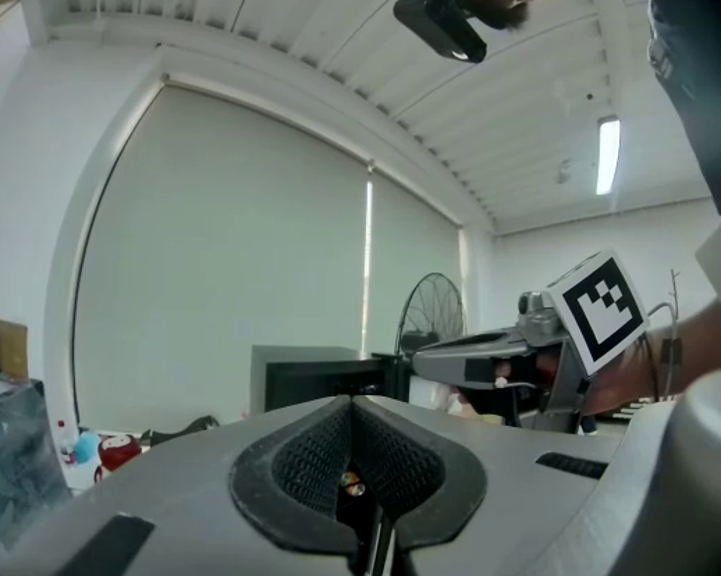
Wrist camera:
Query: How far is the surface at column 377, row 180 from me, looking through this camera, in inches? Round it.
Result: approximately 73 inches
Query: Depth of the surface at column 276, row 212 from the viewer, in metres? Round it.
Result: approximately 1.20 metres
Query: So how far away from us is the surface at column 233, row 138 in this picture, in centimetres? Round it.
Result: approximately 104 centimetres
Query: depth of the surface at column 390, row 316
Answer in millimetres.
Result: approximately 1775 millimetres
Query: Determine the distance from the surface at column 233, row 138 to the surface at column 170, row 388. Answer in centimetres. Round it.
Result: approximately 149 centimetres
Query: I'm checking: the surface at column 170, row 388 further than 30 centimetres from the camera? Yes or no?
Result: yes
